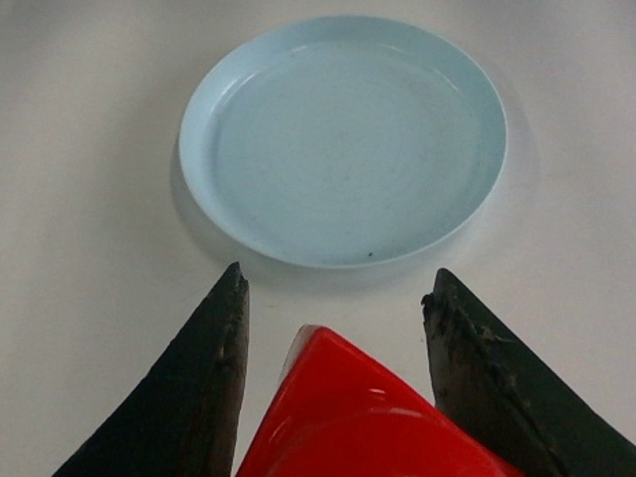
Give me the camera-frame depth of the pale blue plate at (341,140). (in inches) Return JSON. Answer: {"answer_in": 13.1}
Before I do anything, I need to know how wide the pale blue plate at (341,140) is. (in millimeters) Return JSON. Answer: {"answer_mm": 185}
